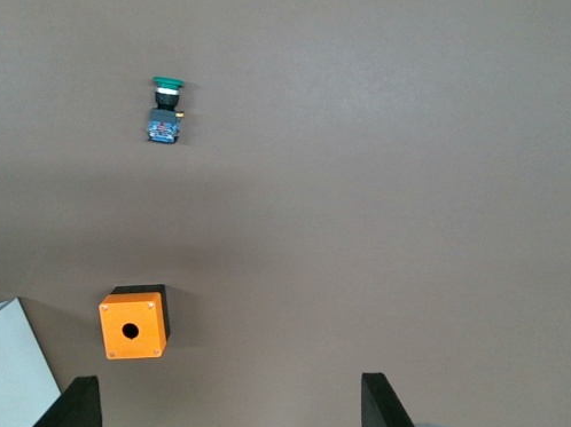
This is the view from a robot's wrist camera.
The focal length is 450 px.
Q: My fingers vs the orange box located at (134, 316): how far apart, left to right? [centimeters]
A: left: 14.7
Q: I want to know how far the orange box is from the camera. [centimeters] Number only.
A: 56.8
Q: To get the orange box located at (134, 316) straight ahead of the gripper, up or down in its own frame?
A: down
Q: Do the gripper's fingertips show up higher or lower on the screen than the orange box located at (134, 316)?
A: lower
